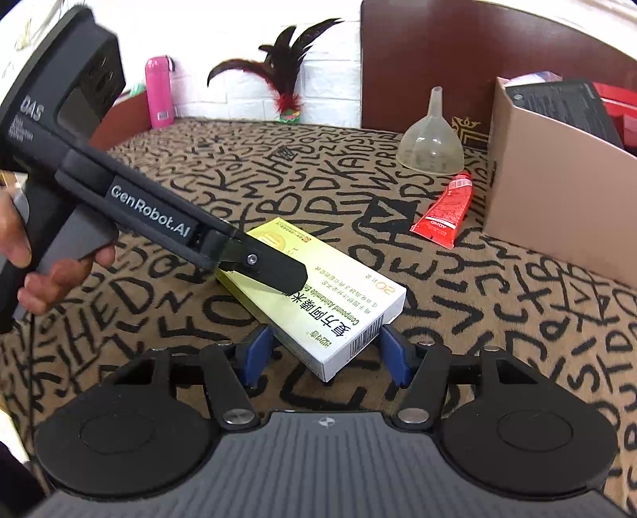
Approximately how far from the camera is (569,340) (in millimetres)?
148

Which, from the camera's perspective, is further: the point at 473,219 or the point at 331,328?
the point at 473,219

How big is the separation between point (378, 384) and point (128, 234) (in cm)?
27.4

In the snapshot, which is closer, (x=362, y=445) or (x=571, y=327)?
(x=362, y=445)

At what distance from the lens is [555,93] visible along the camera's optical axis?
0.595ft

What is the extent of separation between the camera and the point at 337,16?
1.273 ft

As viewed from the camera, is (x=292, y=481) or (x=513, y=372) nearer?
(x=292, y=481)

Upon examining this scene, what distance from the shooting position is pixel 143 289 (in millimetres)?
202

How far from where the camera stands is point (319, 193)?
29.9 cm

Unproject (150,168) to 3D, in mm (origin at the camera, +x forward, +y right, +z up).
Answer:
(395, -273, 142)

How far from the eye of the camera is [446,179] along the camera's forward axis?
31.3 centimetres

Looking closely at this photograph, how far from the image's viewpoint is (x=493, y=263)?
0.683ft

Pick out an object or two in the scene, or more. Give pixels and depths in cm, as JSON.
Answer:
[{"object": "pink bottle", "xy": [159, 92], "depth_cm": 56.3}, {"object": "dark headboard", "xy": [438, 48], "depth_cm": 34.9}]

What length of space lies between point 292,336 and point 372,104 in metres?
0.460

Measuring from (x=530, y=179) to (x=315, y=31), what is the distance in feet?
1.279

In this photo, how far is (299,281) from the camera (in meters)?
0.140

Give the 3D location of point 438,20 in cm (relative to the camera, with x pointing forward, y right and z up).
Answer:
(31.9, 17.0, 36.0)

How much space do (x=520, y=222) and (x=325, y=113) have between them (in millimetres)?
428
